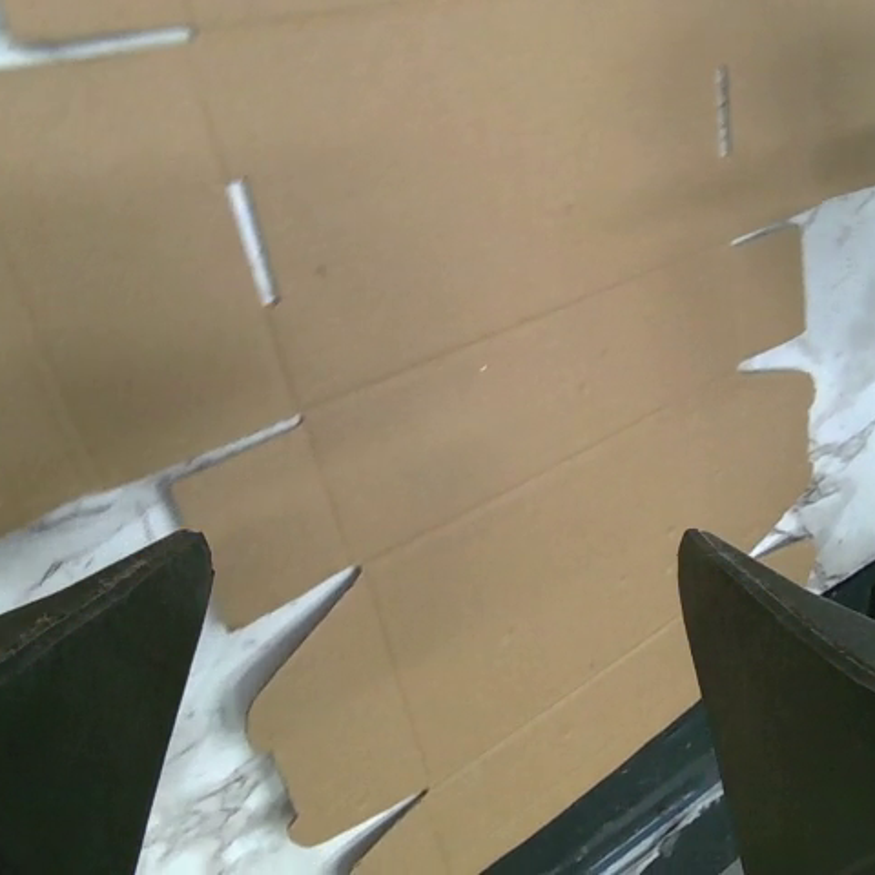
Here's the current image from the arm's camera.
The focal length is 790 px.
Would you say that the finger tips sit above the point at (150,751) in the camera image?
Yep.
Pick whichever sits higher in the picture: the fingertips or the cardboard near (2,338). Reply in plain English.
The cardboard near (2,338) is higher in the picture.
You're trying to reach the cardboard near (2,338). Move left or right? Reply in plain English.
Going by the photo, left.
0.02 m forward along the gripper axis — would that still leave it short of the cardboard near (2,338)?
yep
